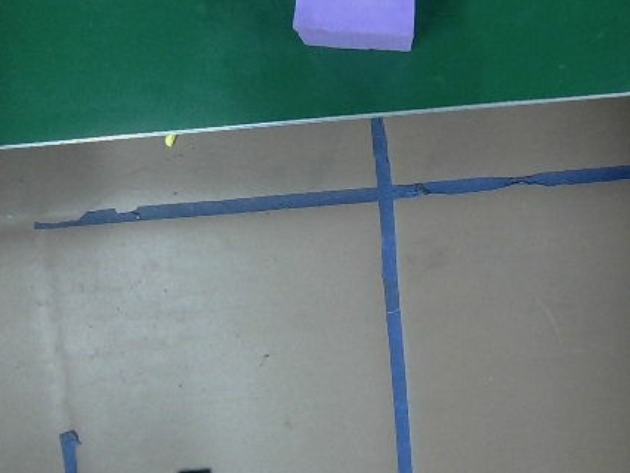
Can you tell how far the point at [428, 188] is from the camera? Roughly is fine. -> Depth: 476 mm.
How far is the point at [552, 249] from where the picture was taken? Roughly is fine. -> 471 mm, roughly.
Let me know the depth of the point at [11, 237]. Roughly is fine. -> That's 510 mm.
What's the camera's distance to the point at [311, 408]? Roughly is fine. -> 504 mm.
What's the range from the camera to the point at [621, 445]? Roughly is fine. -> Estimated at 484 mm.
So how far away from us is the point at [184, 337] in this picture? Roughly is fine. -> Roughly 507 mm from the viewpoint.
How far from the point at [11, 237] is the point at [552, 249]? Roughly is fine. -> ~387 mm
